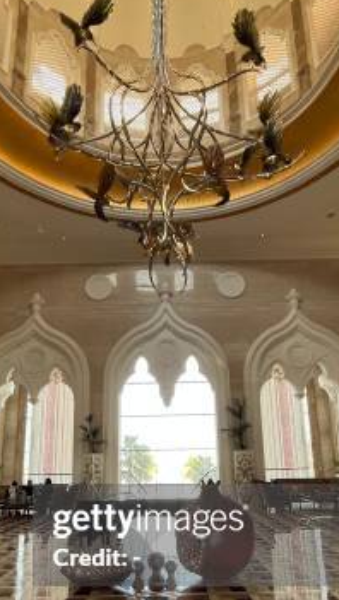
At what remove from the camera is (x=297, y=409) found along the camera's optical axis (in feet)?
56.3

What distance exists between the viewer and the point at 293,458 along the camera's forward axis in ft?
54.6

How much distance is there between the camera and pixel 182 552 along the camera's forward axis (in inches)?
169

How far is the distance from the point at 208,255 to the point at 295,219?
247 centimetres

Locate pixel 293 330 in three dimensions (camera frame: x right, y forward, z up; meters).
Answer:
(3.18, 12.01, -0.85)

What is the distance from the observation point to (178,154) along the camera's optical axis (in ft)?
34.6

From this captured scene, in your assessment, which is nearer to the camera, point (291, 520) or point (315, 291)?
point (291, 520)

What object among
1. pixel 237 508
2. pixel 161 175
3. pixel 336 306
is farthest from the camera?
pixel 336 306

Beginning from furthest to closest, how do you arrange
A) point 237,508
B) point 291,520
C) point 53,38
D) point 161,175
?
point 53,38 → point 291,520 → point 161,175 → point 237,508

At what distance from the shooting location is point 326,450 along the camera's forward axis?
16306 mm

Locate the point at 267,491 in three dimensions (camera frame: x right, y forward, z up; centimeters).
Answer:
(213, 968, -418)

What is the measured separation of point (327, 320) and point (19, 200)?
7914 mm

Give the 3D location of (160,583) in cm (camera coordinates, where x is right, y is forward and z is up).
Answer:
(-8, 391, -256)

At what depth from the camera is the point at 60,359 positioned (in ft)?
39.5

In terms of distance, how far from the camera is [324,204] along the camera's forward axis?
10.7m

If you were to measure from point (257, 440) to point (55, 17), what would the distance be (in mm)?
10137

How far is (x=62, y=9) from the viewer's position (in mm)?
11048

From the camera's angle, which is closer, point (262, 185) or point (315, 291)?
point (262, 185)

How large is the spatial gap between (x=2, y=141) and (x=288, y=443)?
1349cm

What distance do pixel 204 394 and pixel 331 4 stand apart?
341 inches

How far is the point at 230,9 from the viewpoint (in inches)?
443

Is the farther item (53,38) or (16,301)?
(16,301)

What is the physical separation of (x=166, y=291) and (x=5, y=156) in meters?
4.85
